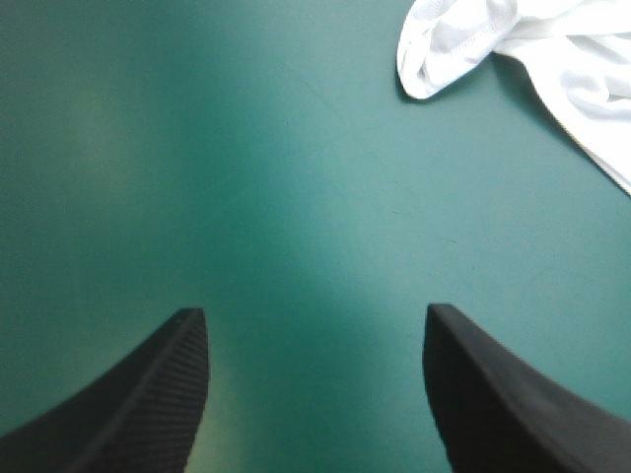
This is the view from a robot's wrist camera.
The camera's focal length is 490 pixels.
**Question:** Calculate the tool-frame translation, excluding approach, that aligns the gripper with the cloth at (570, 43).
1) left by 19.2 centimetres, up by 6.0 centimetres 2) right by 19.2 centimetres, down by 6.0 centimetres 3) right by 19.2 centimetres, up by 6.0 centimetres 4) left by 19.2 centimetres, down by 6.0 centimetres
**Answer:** 3

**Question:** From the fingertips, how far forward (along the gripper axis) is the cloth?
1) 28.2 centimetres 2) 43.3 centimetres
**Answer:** 1

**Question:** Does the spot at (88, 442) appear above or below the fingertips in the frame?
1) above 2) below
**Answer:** 2

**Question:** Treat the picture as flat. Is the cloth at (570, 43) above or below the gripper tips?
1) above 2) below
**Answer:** 1

